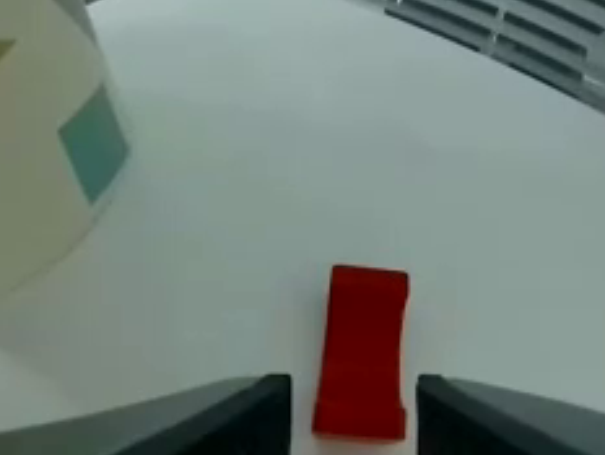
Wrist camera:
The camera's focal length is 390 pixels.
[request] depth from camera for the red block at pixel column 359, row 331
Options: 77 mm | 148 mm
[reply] 148 mm
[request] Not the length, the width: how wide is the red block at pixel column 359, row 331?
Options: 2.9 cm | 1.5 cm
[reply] 2.9 cm
